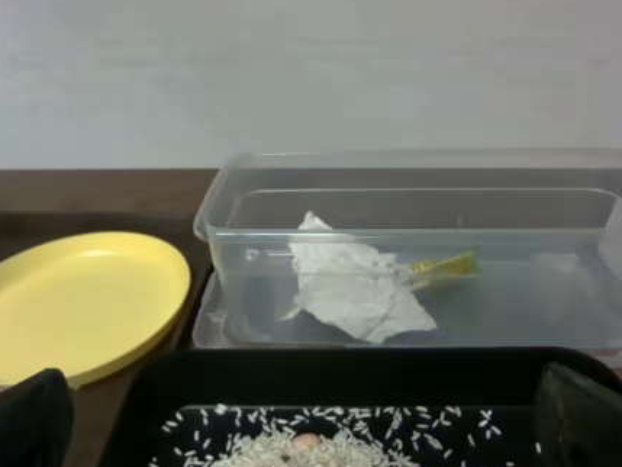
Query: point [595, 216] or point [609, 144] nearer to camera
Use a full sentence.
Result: Out of point [595, 216] and point [609, 144], closest to the camera is point [595, 216].
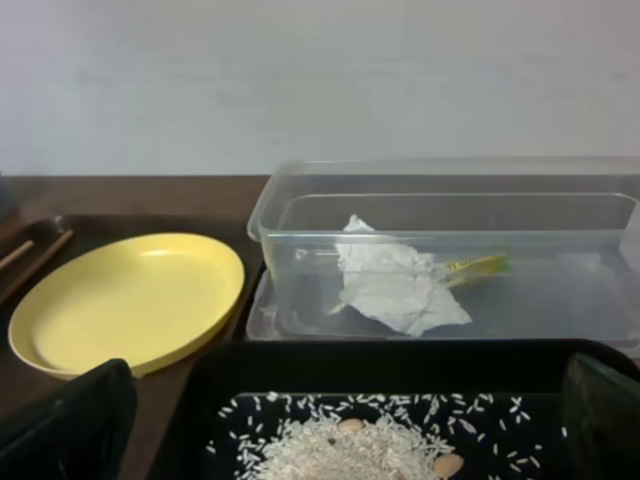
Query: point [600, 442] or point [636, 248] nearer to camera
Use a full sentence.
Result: Out of point [600, 442] and point [636, 248], closest to the camera is point [600, 442].
